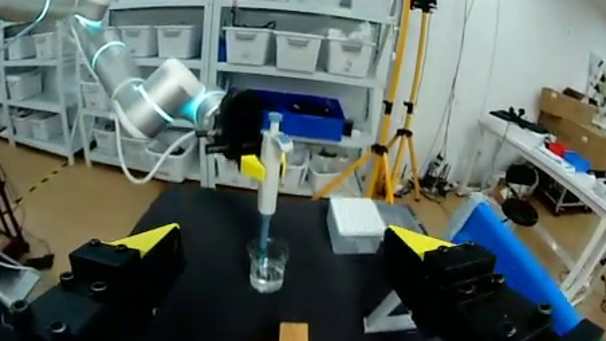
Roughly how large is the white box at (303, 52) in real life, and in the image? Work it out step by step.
Actual size ~ 25.5 cm
Edge pixels: (276, 49), (319, 54)
Size in the image = sqrt((319 - 276)**2 + (54 - 49)**2) = 43 px
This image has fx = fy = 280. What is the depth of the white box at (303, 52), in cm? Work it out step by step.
Depth = focal length * actual size / size in the image = 280 * 25.5 / 43 = 166.0 cm
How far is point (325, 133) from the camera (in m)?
1.794
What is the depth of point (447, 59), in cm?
216.0
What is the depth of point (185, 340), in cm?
31.7
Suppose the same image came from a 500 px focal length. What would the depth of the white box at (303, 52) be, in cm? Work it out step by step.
Depth = focal length * actual size / size in the image = 500 * 25.5 / 43 = 296.5 cm
